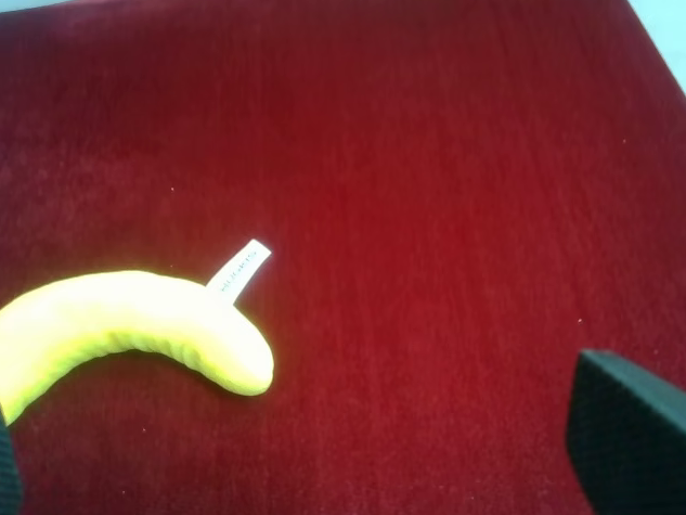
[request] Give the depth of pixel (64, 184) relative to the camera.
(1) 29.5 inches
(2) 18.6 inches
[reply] 2
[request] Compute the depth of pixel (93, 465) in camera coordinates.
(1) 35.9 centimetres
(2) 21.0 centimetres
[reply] 1
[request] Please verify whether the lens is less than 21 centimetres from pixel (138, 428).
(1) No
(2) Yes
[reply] 1
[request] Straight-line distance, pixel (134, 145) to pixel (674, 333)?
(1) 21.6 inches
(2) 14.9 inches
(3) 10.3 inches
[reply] 2
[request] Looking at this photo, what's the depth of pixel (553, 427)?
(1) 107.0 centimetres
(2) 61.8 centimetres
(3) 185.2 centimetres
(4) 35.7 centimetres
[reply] 4
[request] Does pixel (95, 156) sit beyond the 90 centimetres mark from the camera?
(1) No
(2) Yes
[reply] 1
